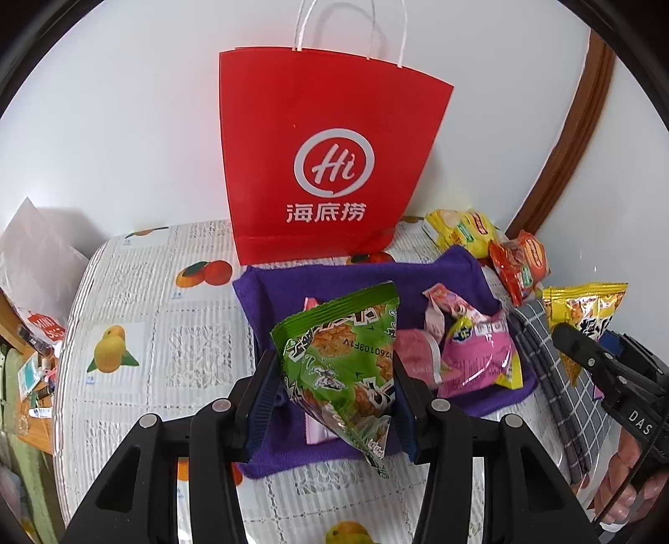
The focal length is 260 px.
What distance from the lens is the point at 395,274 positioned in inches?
13.25

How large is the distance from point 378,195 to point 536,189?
0.533 m

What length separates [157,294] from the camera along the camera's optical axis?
0.289 meters

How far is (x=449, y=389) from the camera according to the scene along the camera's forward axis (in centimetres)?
25.8

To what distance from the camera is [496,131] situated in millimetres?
344

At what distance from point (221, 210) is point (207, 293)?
0.159m

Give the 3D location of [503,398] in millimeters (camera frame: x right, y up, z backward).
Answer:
(201, -125, -230)

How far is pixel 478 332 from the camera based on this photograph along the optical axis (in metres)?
0.261

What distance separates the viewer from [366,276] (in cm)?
32.5

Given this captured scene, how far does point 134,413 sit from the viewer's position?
7.59 inches

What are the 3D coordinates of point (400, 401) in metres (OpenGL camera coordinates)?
(0.026, -0.041, -0.086)

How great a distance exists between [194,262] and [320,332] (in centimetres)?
30.7

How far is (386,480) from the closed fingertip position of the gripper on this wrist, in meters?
0.177

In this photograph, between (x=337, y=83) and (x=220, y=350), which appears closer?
(x=337, y=83)

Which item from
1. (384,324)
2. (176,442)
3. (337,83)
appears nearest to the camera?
(176,442)

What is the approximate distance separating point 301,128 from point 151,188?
10.79 inches

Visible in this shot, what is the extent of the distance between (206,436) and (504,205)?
71.4 cm

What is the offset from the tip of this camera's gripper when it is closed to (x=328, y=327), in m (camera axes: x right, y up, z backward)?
(0.000, 0.020, 0.027)

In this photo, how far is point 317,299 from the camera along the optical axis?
0.299 meters

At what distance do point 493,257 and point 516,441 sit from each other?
436 mm

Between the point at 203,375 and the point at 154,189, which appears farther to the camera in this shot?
the point at 154,189

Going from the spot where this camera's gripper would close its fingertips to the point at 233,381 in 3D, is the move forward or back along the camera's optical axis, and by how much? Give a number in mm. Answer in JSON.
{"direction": "forward", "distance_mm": 111}

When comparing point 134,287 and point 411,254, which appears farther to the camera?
point 411,254

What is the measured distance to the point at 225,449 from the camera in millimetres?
61

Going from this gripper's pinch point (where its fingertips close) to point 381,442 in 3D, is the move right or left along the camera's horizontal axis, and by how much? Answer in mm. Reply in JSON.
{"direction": "right", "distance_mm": 21}

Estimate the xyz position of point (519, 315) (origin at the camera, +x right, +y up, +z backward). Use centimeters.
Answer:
(30.3, -4.0, -32.7)

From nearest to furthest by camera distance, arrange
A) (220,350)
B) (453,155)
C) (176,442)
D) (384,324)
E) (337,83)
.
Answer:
(176,442)
(384,324)
(337,83)
(220,350)
(453,155)
